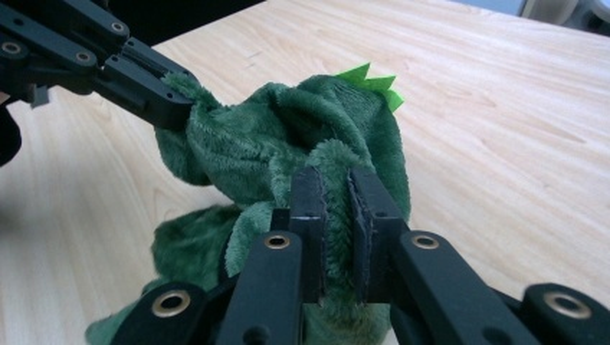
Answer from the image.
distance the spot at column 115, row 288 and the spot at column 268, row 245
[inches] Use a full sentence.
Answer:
A straight line from the spot at column 115, row 288 to the spot at column 268, row 245 would be 7.6 inches long.
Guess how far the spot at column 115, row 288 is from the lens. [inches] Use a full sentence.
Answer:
The distance from the camera to the spot at column 115, row 288 is 8.2 inches.
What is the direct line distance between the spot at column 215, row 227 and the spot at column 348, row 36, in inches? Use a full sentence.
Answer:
The distance separating the spot at column 215, row 227 and the spot at column 348, row 36 is roughly 12.6 inches.
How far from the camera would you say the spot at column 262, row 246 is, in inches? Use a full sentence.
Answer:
Seen from the camera, the spot at column 262, row 246 lies at a depth of 2.6 inches.
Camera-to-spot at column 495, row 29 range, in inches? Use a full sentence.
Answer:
The spot at column 495, row 29 has a depth from the camera of 15.0 inches.
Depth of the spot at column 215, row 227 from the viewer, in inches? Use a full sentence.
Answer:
Looking through the camera, the spot at column 215, row 227 is about 8.3 inches away.
